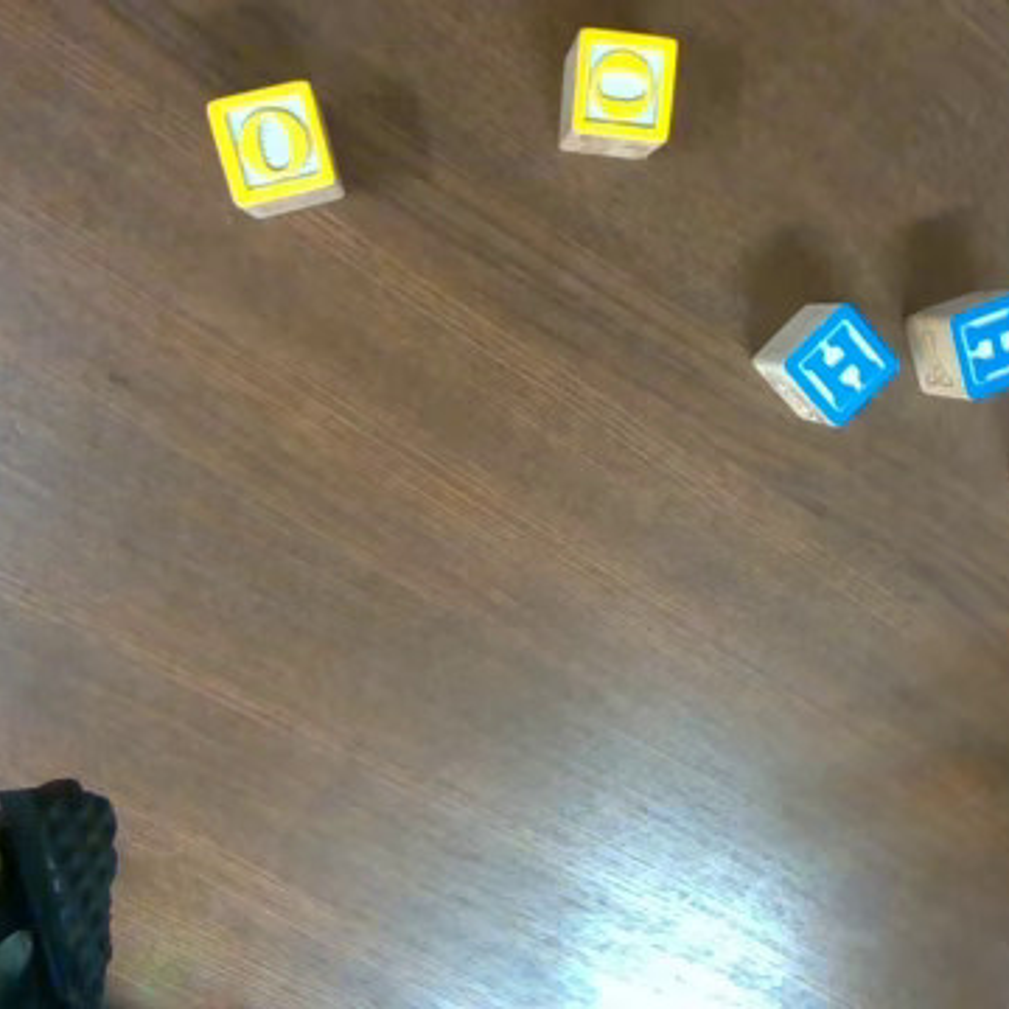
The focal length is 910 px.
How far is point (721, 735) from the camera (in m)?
0.353
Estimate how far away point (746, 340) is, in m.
0.324
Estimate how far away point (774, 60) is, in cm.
30.7
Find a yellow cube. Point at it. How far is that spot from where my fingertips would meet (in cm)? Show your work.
Where the fingertips would meet: at (549, 828), depth ≈ 9.5 cm
Yellow cube: at (267, 127), depth ≈ 26.2 cm
Forward = object depth - fingertip depth = 26.2 - 9.5 = 16.7 cm
Right of the fingertips ≈ -8.3 cm
Down from the fingertips ≈ -14.3 cm
Straight-line distance = √(forward² + right² + down²) = √(16.7² + (-8.3)² + (-14.3)²) = 23.5 cm
